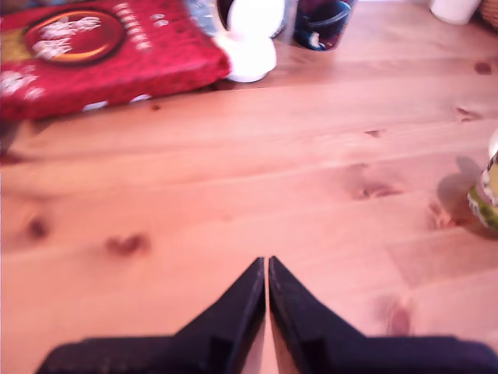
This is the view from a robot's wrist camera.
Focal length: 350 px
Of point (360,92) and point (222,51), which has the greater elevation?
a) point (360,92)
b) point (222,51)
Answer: b) point (222,51)
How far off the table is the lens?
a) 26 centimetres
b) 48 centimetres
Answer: a) 26 centimetres
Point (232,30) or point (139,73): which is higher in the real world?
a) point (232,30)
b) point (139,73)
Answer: a) point (232,30)
